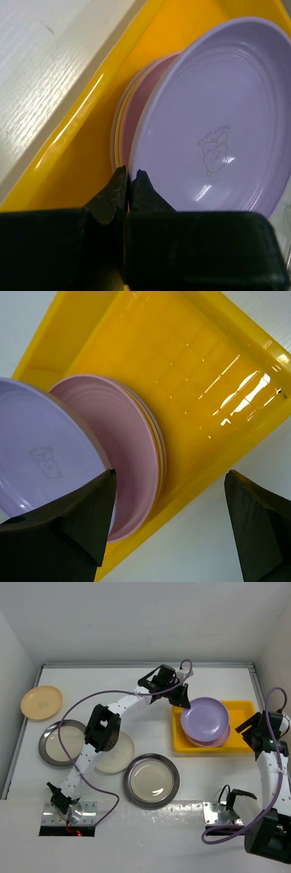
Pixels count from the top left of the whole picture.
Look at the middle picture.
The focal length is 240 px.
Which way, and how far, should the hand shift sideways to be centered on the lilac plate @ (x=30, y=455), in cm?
15.6 left
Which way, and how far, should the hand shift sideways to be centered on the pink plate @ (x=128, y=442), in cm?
4.8 left
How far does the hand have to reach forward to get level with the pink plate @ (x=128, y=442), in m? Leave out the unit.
0.092
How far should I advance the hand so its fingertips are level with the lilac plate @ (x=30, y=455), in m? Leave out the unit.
0.079
